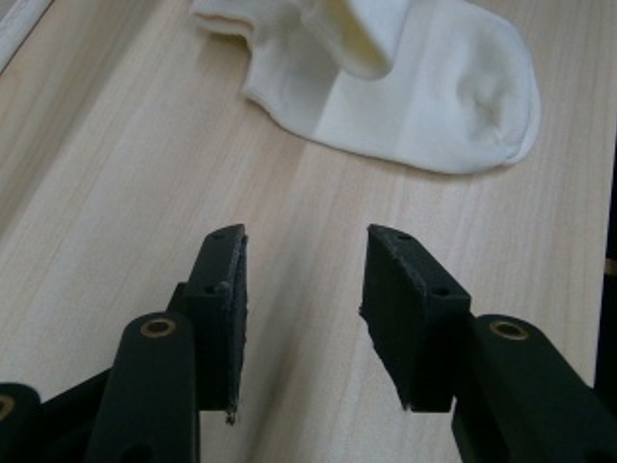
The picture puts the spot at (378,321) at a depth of 0.10 m.
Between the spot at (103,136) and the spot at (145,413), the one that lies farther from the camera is the spot at (103,136).
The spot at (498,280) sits 0.16 m from the camera.
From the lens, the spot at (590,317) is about 0.16 m away.
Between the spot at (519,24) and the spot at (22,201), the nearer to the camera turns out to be the spot at (22,201).
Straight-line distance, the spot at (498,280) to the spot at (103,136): 0.16 m.
